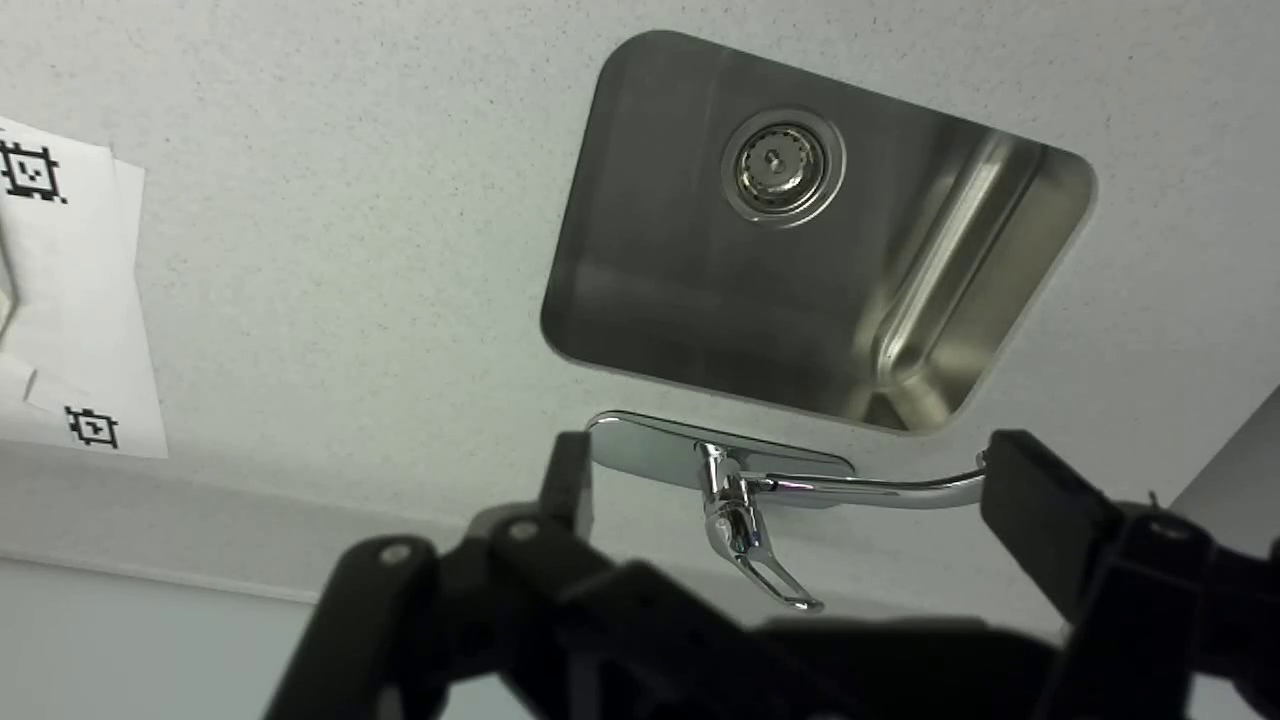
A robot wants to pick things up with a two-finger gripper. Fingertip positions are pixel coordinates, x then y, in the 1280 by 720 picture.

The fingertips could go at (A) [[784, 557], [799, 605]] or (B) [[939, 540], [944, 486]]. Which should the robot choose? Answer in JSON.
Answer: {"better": "A", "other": "finger_hits_object"}

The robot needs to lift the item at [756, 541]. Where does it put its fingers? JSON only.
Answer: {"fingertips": [[778, 608], [791, 551]]}

